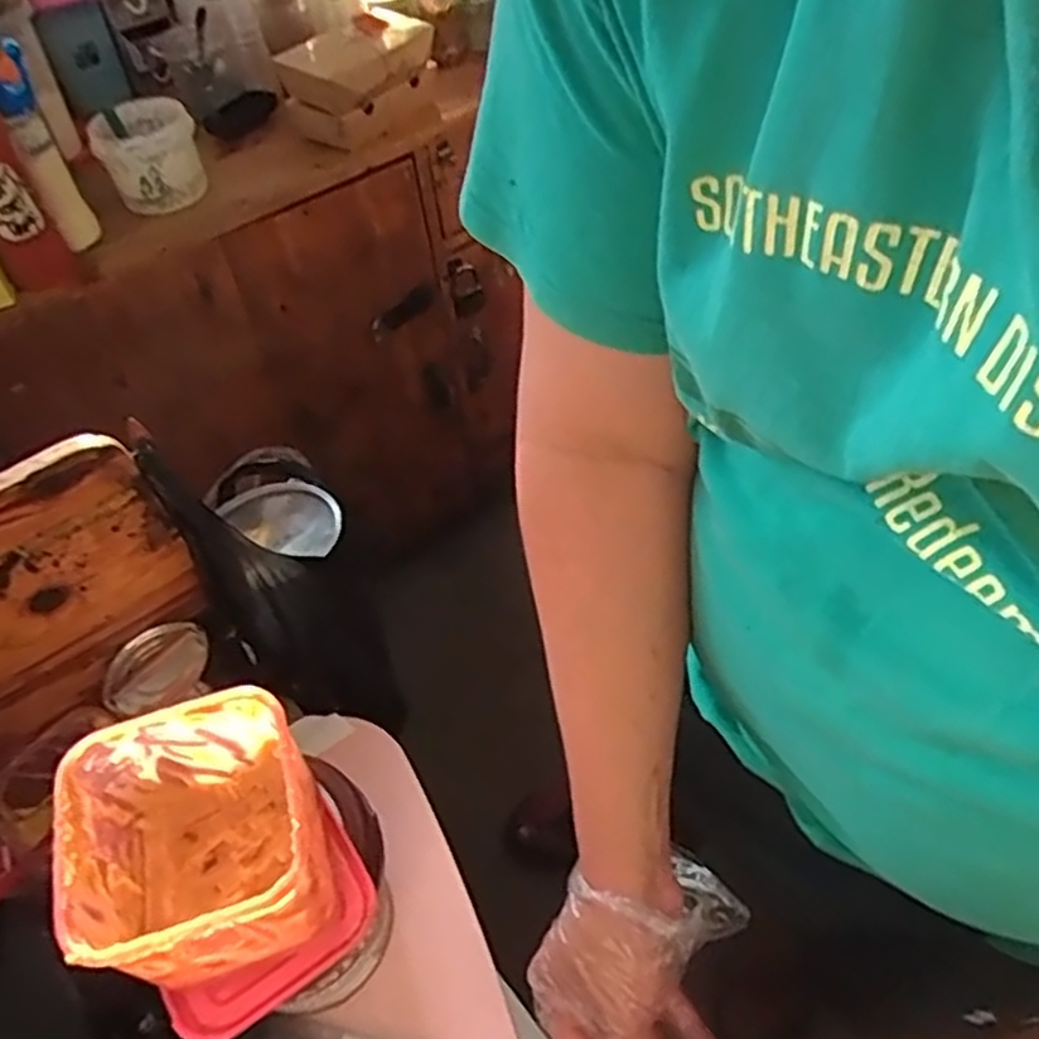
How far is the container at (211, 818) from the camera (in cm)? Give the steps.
Edges: (196, 698), (196, 983)
Physical size ~ 13.5 cm
Size in the image = 983 - 698 = 285 px
Focal length ~ 860 px
Distance from the camera = focal length * physical size / size in the image = 860 * 13.5 / 285 = 40.7 cm
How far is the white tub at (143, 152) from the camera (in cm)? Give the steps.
Edges: (135, 98), (161, 215)
Physical size ~ 14.6 cm
Size in the image = sqrt((161 - 135)**2 + (215 - 98)**2) = 120 px
Distance from the camera = focal length * physical size / size in the image = 860 * 14.6 / 120 = 104.6 cm
